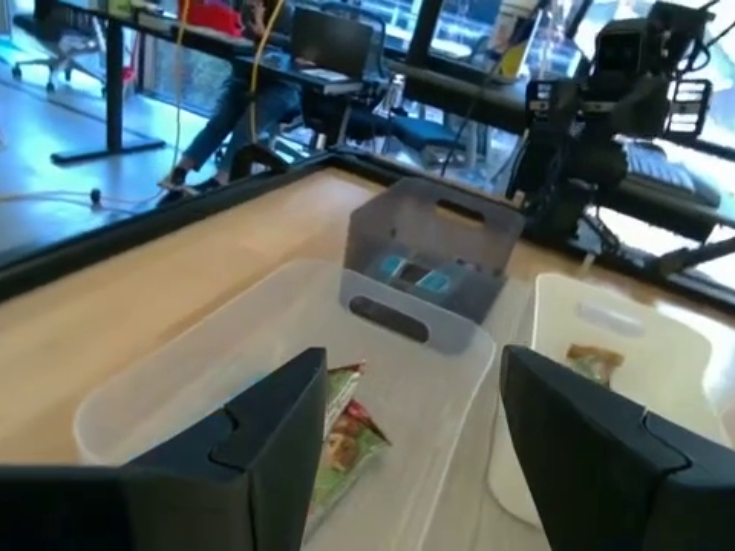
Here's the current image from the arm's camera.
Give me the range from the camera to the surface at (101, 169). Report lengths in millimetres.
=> 2578 mm
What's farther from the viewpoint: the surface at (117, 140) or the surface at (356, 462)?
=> The surface at (117, 140)
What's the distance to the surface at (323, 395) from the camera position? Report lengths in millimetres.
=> 97 mm
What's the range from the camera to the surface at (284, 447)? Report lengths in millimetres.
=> 71 mm
